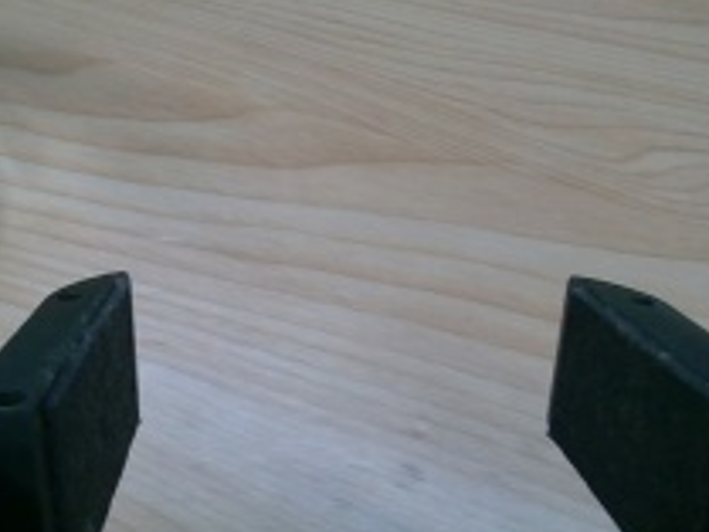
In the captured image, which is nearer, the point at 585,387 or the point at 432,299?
the point at 585,387

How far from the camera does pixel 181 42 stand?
0.224m

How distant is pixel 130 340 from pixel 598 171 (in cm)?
14.2

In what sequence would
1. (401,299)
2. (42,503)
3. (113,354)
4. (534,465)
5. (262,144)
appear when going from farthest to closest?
(262,144), (401,299), (534,465), (113,354), (42,503)

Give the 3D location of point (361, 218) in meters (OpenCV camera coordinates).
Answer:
(0.001, -0.011, 0.180)

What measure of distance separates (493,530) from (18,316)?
0.107 meters

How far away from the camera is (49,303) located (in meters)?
0.088

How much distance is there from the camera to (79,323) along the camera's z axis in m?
0.083

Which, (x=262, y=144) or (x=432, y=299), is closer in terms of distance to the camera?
(x=432, y=299)

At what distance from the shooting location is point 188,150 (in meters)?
0.192

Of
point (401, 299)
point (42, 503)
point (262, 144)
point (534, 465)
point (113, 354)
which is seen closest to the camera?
point (42, 503)

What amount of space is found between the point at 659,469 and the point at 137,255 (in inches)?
4.82

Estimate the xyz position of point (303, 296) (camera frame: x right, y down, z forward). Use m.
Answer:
(-0.012, 0.007, 0.164)

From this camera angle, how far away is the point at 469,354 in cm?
15.8

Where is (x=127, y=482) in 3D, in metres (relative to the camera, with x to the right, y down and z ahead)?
(-0.043, 0.041, 0.133)

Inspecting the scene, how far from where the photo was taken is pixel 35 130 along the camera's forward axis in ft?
0.635

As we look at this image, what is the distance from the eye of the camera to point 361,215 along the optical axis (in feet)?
0.595

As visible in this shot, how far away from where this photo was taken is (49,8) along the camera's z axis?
0.760 ft

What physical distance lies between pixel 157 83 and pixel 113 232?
0.192 feet

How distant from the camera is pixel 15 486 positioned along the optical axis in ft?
0.218

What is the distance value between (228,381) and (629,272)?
0.096 metres

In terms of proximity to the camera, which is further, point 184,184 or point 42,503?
point 184,184

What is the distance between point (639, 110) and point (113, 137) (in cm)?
14.6
